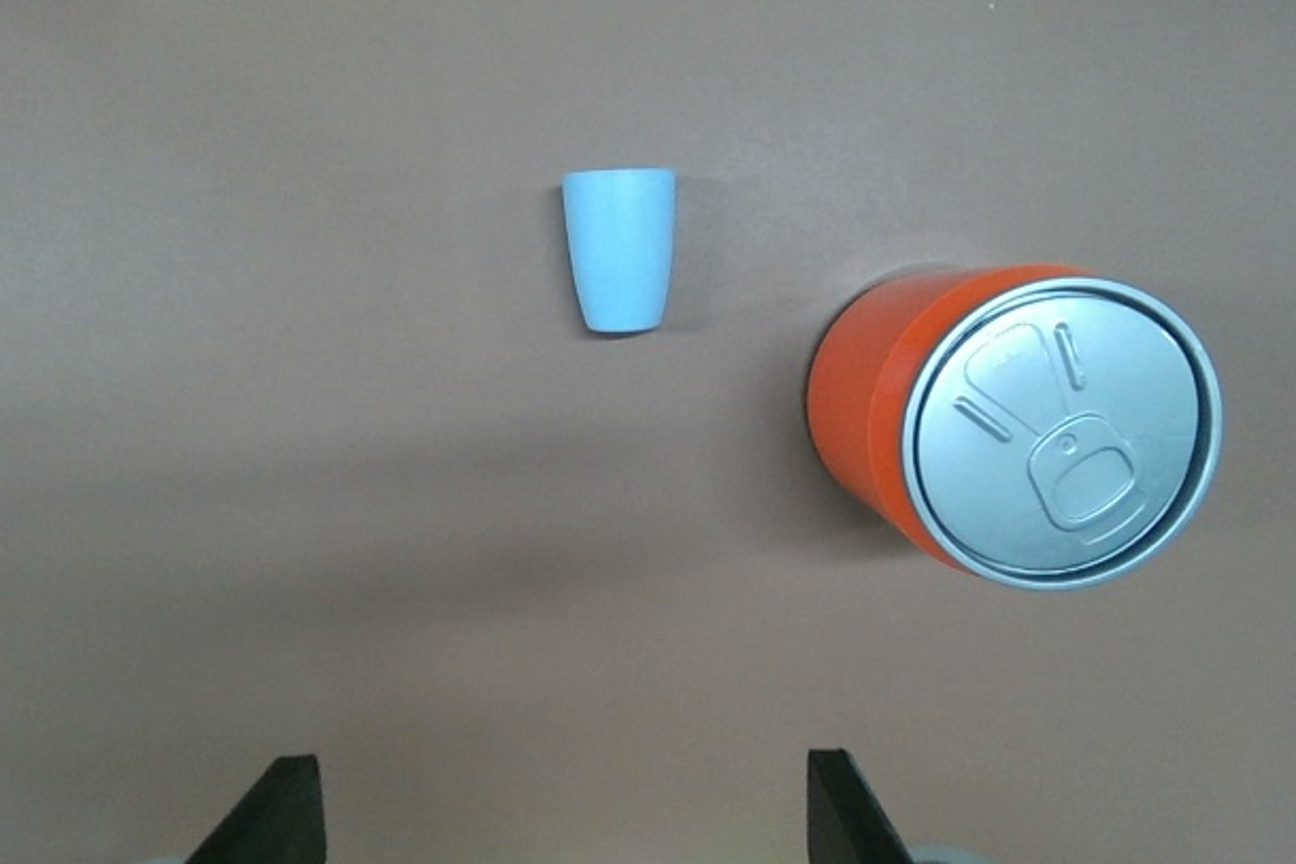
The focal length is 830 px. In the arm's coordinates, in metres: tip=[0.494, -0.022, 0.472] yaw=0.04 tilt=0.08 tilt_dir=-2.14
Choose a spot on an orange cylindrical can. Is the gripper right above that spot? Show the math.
Orange cylindrical can: pixel (1024, 416)
Going straight down, the gripper lands at: (629, 426)
Offset right in the image ≈ 0.205 m
Offset up in the image ≈ 0.033 m
Image right, in the arm's axes = (cos(yaw), sin(yaw)) = (cos(0.04), sin(0.04)) = (0.999, 0.040)
Image up, in the arm's axes = (-sin(yaw), cos(yaw)) = (-0.040, 0.999)
Move = offset right * image right + offset up * image up = 0.205 * (0.999, 0.040) + 0.033 * (-0.040, 0.999) = (0.203, 0.041) m
New position = tip + move = (0.494, -0.022) + (0.203, 0.041) = (0.697, 0.019) m
Length of the move = sqrt(0.203^2 + 0.041^2) = 0.207 m
Lined up (within 0.02 m)? 0.207 >= 0.02, so no
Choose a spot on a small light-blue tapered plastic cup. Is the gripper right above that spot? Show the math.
Small light-blue tapered plastic cup: pixel (618, 209)
Going straight down, the gripper lands at: (629, 426)
Offset right in the image ≈ -0.004 m
Offset up in the image ≈ 0.153 m
Image right, in the arm's axes = (cos(yaw), sin(yaw)) = (cos(0.04), sin(0.04)) = (0.999, 0.040)
Image up, in the arm's axes = (-sin(yaw), cos(yaw)) = (-0.040, 0.999)
Move = offset right * image right + offset up * image up = -0.004 * (0.999, 0.040) + 0.153 * (-0.040, 0.999) = (-0.010, 0.153) m
New position = tip + move = (0.494, -0.022) + (-0.010, 0.153) = (0.484, 0.131) m
Length of the move = sqrt((-0.010)^2 + 0.153^2) = 0.153 m
Lined up (within 0.02 m)? 0.153 >= 0.02, so no
